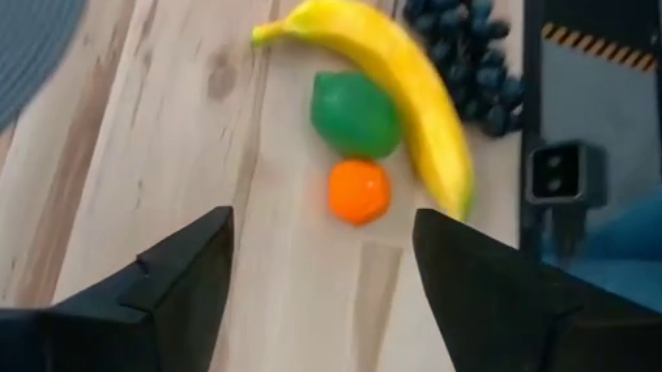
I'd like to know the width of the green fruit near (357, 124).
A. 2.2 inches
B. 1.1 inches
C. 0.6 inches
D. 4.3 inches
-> A. 2.2 inches
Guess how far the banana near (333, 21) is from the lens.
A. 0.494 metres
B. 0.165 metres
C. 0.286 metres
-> C. 0.286 metres
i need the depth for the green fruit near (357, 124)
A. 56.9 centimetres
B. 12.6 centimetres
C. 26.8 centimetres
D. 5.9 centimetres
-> C. 26.8 centimetres
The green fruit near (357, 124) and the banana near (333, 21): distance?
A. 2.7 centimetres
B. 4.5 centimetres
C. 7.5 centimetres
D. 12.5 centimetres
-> C. 7.5 centimetres
